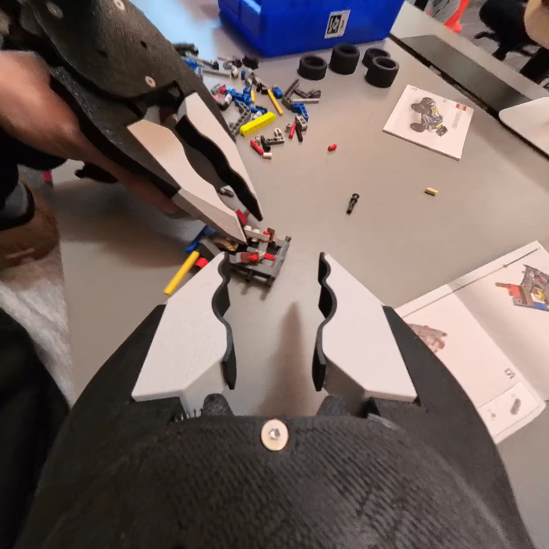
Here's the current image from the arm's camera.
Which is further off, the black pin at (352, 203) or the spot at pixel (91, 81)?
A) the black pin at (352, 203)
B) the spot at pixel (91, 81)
A) the black pin at (352, 203)
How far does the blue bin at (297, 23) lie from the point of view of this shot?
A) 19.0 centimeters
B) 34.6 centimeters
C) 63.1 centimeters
B) 34.6 centimeters
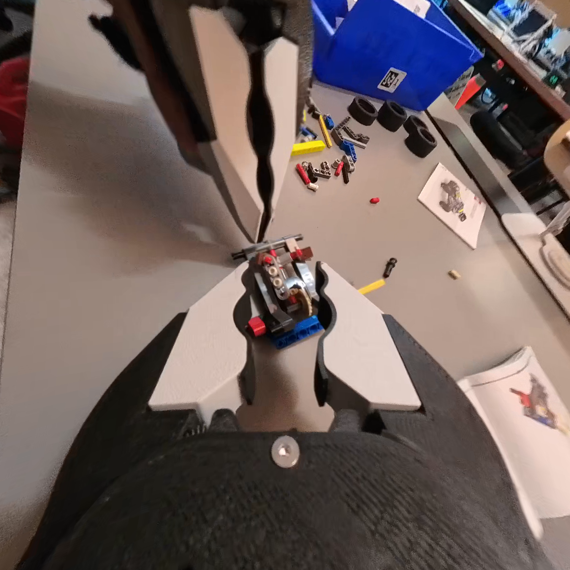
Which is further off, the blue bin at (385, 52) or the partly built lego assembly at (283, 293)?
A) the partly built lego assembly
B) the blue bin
B) the blue bin
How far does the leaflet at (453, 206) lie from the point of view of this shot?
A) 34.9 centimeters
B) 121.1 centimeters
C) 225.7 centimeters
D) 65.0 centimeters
A) 34.9 centimeters
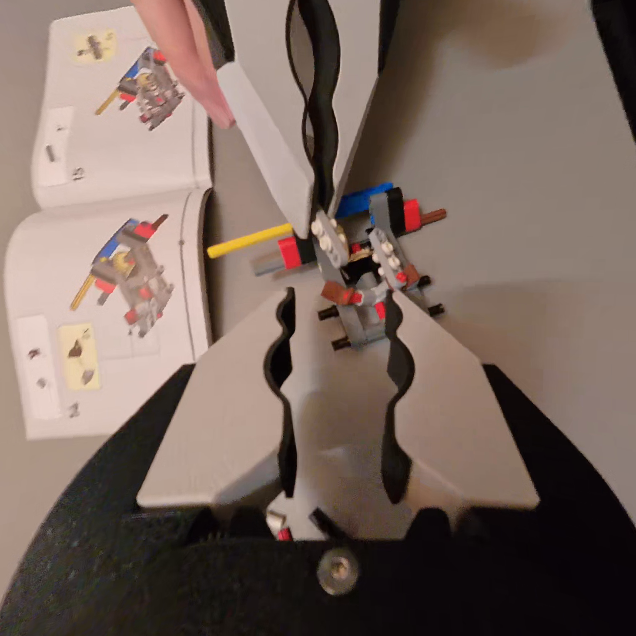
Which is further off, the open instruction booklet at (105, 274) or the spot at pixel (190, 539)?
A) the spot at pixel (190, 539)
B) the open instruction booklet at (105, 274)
B) the open instruction booklet at (105, 274)
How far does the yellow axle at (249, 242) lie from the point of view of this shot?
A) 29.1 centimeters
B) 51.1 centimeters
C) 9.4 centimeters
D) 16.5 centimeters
D) 16.5 centimeters
